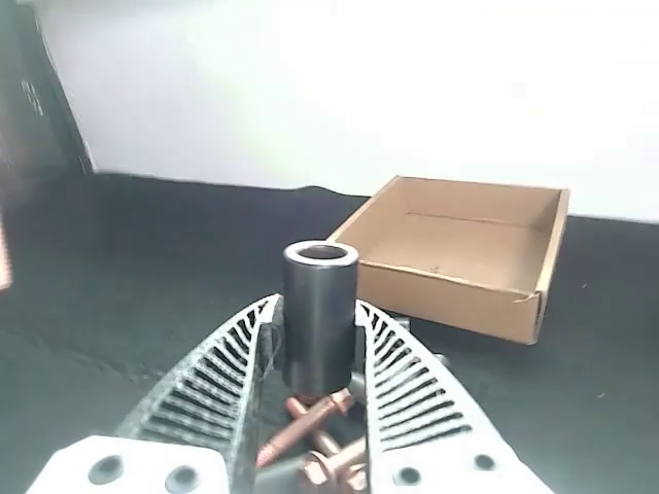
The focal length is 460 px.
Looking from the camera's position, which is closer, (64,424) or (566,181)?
(64,424)

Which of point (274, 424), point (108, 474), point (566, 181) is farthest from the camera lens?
point (566, 181)

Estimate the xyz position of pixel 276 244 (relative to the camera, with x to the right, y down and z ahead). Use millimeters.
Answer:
(-62, -3, 448)

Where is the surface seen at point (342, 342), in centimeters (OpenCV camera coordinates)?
(0.0, 2.4, 11.7)

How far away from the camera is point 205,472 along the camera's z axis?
0.234 ft

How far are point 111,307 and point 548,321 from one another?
1.092 ft

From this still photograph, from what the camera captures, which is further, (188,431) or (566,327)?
(566,327)

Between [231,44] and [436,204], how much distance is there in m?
0.291

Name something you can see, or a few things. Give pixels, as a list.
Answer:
- dark sleeve [320, 309]

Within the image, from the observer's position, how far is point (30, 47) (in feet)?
2.150

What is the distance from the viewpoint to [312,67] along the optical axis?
490mm

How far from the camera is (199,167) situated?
0.636 metres

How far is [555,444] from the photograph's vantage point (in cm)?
22.8

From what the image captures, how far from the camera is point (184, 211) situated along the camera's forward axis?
54.6 centimetres

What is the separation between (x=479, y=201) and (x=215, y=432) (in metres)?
0.384

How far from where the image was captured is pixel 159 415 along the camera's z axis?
0.085m

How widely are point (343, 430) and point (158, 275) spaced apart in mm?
249

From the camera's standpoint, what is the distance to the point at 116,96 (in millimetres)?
645
